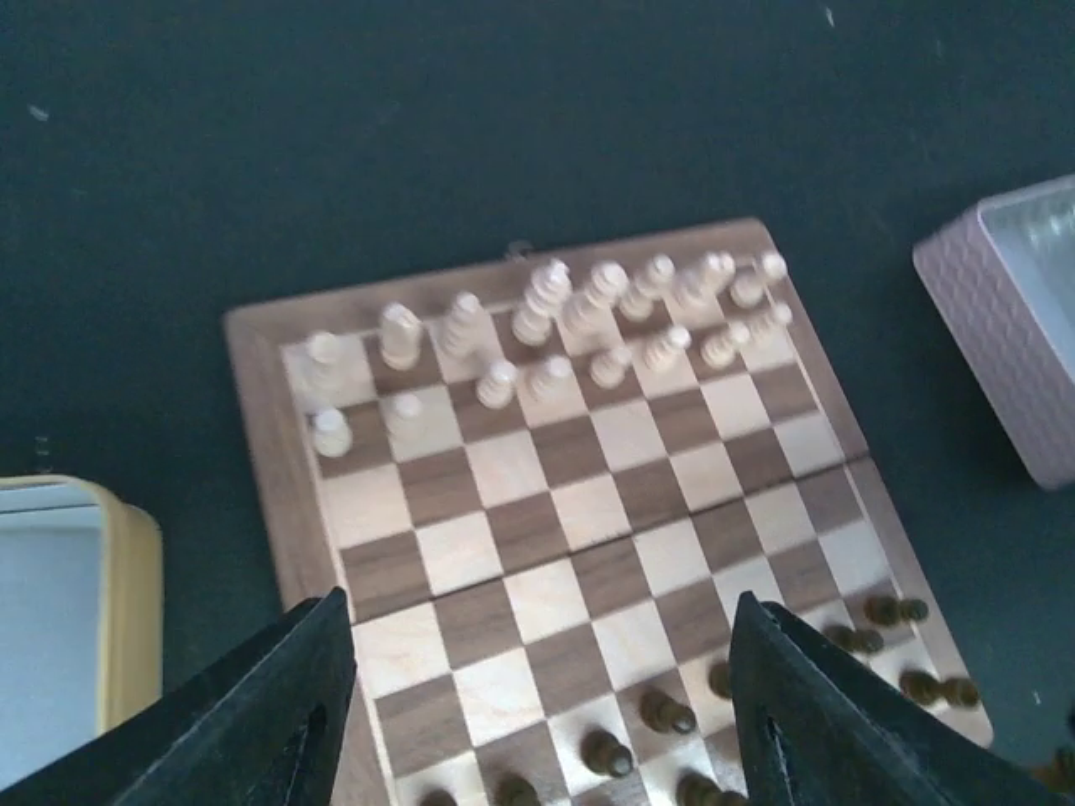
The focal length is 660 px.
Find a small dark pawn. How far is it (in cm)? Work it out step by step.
Position in the image: (886, 612)
Endpoints: (865, 611), (928, 611)
Apparent span = 928 - 865 = 63 px
True span ≈ 2.7 cm
Distance from the camera = focal length * true span / apparent span = 660 * 2.7 / 63 = 28.3 cm
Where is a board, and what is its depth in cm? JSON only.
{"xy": [543, 561], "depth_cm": 28.2}
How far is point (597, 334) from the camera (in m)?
0.325
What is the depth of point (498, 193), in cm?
36.8
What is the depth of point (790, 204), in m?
0.422
